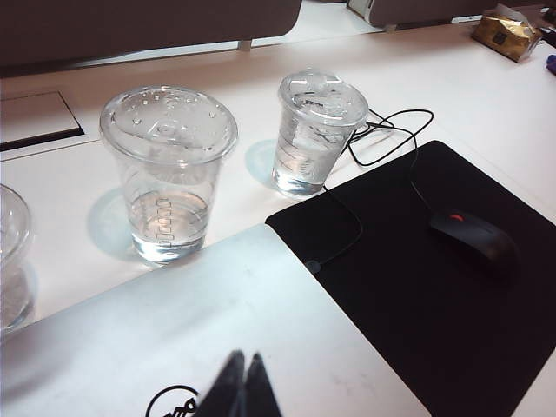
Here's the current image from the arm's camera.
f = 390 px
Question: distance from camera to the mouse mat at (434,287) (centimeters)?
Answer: The mouse mat at (434,287) sits about 42.3 cm away.

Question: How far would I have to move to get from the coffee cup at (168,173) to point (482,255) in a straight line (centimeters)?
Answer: Just about 36.8 cm.

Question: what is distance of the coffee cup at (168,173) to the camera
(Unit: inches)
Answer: Looks like 11.0 in.

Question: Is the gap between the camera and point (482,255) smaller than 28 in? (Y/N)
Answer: Y

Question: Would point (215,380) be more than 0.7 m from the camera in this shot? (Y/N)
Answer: N

